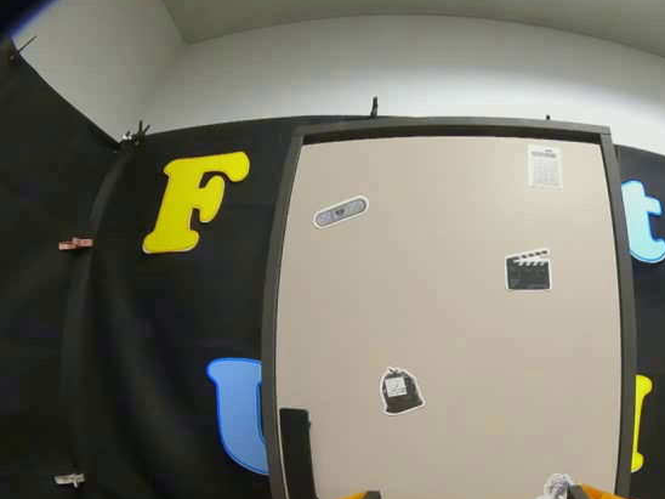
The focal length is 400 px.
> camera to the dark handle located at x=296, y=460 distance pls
About 350 mm.
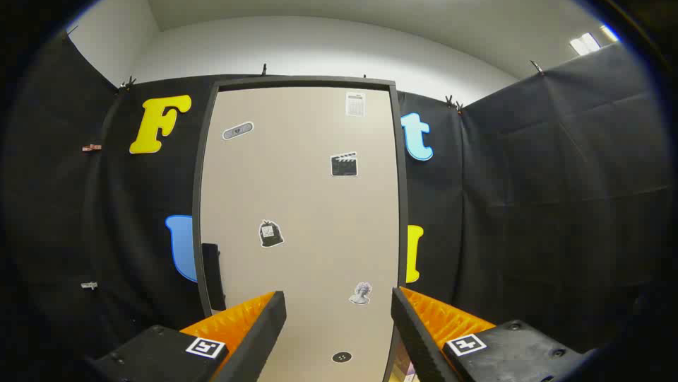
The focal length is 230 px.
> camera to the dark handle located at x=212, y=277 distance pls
About 337 mm.
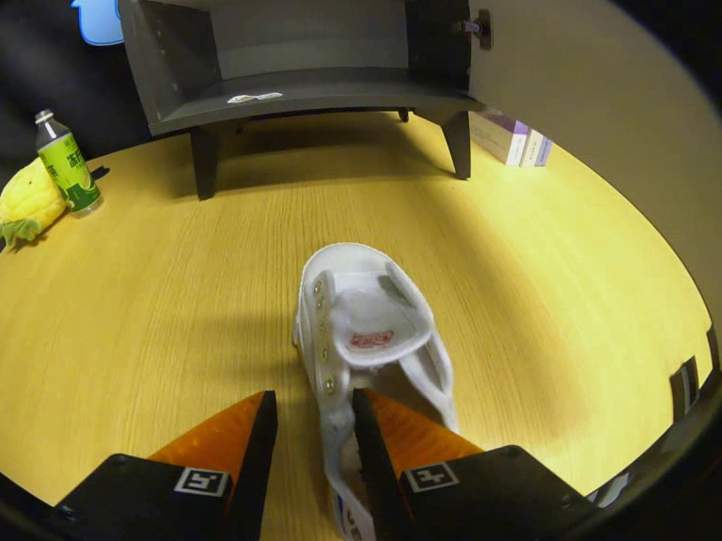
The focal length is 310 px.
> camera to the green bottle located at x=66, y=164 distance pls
About 244 mm.
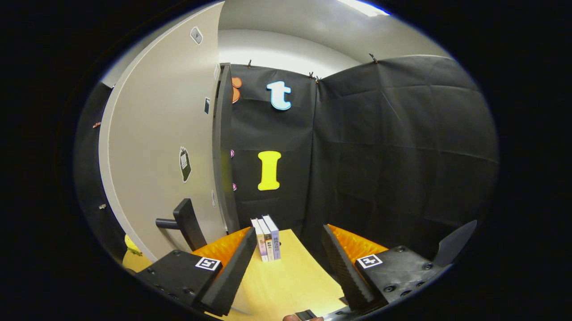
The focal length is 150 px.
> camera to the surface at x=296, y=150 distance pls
About 1041 mm.
